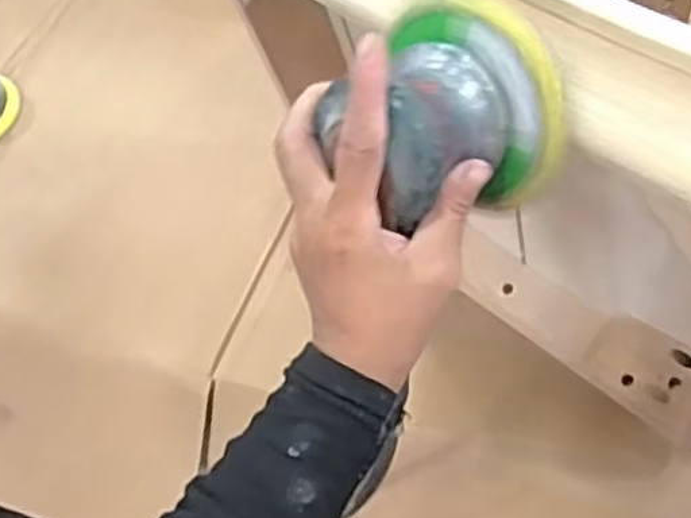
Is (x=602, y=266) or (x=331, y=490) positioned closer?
(x=331, y=490)

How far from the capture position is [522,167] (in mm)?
394

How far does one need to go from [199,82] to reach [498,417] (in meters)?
0.506

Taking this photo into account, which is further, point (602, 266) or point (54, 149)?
point (54, 149)

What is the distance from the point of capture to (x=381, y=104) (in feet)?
1.114

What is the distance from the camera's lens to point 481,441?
2.311 ft

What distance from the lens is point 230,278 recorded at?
0.820 metres

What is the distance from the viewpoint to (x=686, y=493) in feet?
2.044

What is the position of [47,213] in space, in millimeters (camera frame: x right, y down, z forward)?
(-295, -46, 891)

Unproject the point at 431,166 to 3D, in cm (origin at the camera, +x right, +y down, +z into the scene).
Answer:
(3.7, -3.9, 35.2)

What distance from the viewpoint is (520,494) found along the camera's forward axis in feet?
2.256

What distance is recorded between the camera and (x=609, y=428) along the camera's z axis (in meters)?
0.655

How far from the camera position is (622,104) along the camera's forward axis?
0.370 metres

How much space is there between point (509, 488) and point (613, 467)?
90mm

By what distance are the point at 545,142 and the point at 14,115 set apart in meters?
0.750

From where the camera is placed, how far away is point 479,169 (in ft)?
1.220

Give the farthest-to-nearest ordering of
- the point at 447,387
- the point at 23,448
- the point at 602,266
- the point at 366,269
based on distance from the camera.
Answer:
the point at 23,448 > the point at 447,387 > the point at 602,266 > the point at 366,269

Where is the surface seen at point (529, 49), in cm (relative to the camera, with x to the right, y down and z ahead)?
(8.4, -9.5, 36.9)

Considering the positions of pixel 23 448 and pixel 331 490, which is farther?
pixel 23 448

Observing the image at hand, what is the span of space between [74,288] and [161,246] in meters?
0.086

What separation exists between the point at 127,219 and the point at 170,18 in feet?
0.928

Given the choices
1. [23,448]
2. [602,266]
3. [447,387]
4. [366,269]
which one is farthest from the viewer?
[23,448]

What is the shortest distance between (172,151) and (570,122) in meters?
0.607
